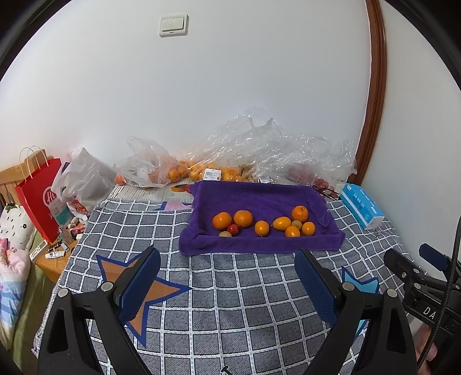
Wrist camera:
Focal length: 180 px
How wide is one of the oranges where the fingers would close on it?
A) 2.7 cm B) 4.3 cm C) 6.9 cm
B)
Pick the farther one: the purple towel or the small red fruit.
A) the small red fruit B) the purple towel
B)
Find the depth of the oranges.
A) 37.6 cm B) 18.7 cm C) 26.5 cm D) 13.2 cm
A)
